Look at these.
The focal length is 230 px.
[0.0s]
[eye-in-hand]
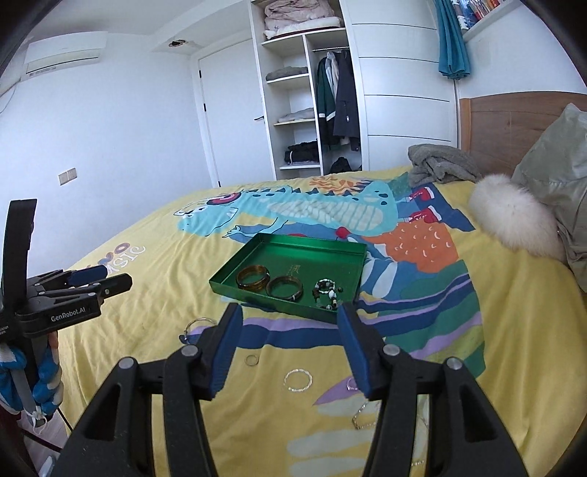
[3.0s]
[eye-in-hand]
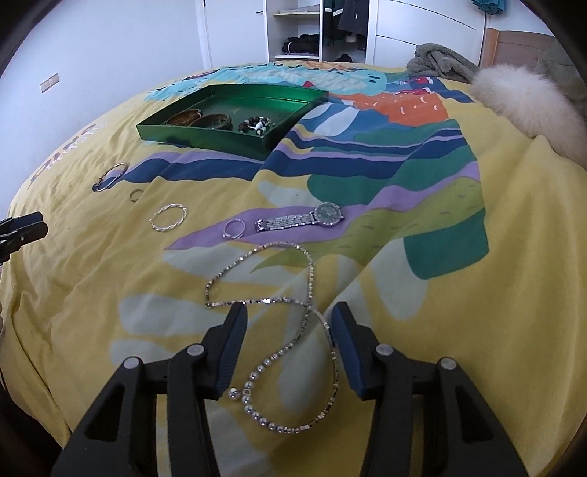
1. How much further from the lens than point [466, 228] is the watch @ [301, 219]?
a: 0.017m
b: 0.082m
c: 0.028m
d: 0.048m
b
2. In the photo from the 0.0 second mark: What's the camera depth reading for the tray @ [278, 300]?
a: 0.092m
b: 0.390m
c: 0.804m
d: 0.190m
b
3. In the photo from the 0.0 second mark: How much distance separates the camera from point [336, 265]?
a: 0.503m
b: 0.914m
a
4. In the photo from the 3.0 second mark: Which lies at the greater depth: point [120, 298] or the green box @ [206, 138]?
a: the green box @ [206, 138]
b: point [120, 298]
a
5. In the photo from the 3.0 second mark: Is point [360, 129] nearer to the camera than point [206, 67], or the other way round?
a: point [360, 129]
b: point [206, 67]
a
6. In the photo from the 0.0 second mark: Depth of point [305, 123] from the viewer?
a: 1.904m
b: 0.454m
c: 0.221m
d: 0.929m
a
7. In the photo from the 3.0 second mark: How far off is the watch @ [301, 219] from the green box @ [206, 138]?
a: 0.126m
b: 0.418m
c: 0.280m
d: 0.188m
d
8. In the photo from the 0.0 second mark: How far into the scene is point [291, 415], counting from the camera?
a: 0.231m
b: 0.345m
a
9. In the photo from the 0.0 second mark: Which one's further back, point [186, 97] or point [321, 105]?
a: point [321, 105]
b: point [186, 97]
b
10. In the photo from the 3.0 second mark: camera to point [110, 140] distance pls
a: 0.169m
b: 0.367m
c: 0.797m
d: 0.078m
b
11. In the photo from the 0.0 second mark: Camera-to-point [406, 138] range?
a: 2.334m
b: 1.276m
b
